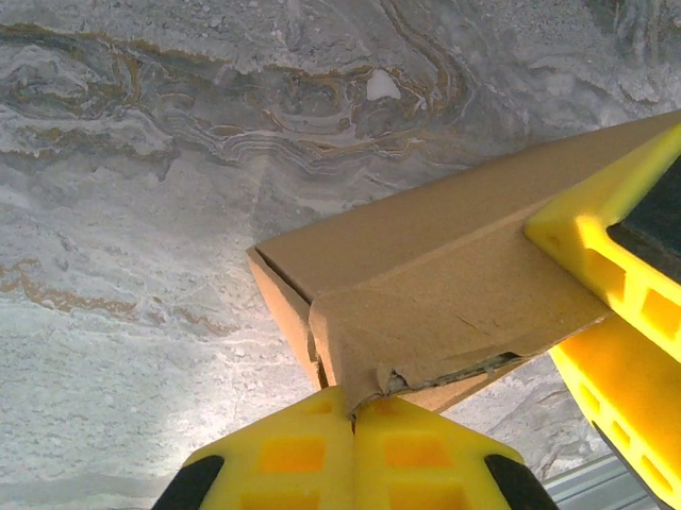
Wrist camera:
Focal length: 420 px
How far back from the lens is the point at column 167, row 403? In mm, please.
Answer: about 224 mm
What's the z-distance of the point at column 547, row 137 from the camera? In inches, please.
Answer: about 11.2 in
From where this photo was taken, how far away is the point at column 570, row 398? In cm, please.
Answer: about 31.2 cm
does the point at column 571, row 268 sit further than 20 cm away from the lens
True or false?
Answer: false
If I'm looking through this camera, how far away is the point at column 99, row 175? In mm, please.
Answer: about 205 mm
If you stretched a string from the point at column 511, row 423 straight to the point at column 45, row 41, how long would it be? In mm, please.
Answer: about 356 mm
